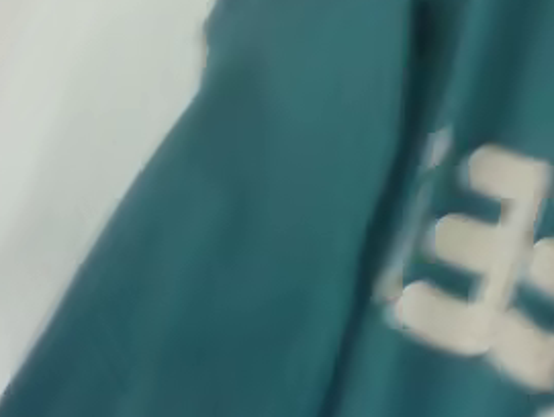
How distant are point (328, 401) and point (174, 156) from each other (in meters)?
0.118

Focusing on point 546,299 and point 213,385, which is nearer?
point 546,299

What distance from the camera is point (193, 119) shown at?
1.438ft

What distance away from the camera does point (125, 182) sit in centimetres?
49.7

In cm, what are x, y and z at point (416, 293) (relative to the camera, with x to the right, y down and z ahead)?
(3.9, 2.4, 34.3)

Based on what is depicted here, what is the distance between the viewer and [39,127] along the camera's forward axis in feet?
1.860

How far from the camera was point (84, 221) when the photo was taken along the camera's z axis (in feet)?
1.682

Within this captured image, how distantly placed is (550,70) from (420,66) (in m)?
0.051

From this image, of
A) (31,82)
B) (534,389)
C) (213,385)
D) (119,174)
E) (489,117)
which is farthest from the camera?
(31,82)

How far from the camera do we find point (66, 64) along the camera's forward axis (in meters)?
0.564

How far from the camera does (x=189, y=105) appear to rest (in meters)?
0.443

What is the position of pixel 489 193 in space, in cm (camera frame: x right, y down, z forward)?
(5.8, -0.4, 33.6)

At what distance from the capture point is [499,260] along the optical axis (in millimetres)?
327

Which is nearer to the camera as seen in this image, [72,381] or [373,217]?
[373,217]

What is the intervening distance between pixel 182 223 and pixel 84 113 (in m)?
0.123

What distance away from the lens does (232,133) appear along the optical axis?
0.428 meters

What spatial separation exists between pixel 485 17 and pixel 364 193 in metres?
0.064

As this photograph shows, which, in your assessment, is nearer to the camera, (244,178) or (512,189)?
(512,189)

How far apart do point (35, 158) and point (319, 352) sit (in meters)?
0.232

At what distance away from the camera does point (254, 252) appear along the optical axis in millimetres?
407

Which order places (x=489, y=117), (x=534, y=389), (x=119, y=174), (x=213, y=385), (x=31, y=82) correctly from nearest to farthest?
(x=534, y=389) → (x=489, y=117) → (x=213, y=385) → (x=119, y=174) → (x=31, y=82)

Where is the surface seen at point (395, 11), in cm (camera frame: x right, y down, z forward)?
(3.6, -6.0, 37.8)

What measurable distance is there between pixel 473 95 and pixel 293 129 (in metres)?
0.078
